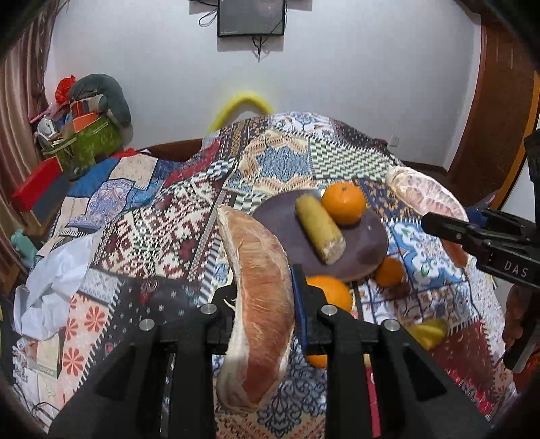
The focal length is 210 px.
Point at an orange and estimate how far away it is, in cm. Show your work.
Location: (344, 200)
Opposite edges: (331, 184), (358, 220)
Apparent size = sqrt((358 - 331)^2 + (220 - 184)^2) = 45 px
Actual size: about 6.4 cm
Distance from the camera = focal length * actual size / apparent size = 210 * 6.4 / 45 = 29.9 cm
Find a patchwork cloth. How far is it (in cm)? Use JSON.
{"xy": [160, 261], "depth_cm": 22.2}
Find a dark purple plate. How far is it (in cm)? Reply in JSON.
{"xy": [366, 239], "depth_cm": 26.6}
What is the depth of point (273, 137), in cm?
48.6
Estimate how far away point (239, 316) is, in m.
0.07
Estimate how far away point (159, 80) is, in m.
1.01
